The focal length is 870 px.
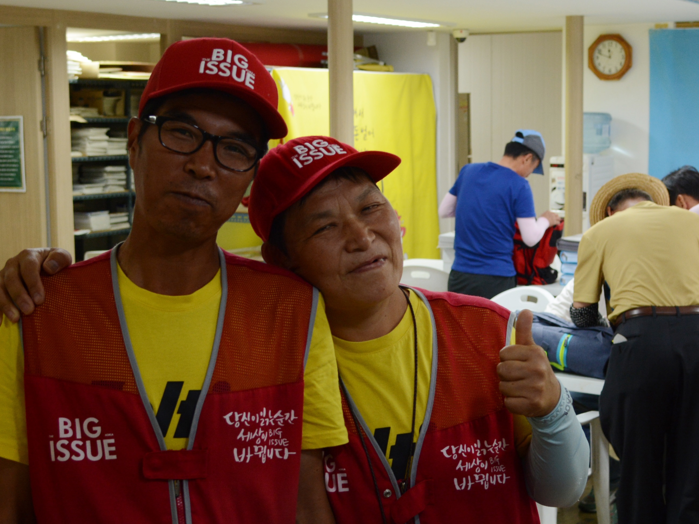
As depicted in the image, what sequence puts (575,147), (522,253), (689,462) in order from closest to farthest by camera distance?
(689,462) → (522,253) → (575,147)

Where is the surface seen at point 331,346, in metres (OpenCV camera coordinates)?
(-0.03, 0.13, 1.32)

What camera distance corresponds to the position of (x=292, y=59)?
22.7 feet

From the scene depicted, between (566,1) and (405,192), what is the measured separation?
246 centimetres

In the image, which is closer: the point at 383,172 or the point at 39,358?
the point at 39,358

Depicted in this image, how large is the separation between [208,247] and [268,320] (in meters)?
0.14

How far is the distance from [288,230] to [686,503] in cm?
225

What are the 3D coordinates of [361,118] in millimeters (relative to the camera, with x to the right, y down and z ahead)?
(99, -1138, 6856)

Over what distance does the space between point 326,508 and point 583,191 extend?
5946 mm

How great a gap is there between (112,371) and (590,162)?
249 inches

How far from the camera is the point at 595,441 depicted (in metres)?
3.35

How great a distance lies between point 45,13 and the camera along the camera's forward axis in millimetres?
5870

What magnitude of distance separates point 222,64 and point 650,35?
21.3 ft

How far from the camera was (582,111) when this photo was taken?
244 inches

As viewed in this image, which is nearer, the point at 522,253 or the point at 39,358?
the point at 39,358

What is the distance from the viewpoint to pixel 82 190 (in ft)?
21.5

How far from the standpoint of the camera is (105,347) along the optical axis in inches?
48.1

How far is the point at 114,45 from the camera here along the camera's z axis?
8.45 m

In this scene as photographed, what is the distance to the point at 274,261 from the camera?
4.78 ft

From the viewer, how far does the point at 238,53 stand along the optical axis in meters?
1.31

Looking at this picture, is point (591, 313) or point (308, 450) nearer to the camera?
point (308, 450)

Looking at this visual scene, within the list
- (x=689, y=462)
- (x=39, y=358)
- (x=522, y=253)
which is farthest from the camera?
(x=522, y=253)

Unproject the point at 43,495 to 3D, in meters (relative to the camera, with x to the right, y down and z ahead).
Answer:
(-0.41, 0.31, 1.19)
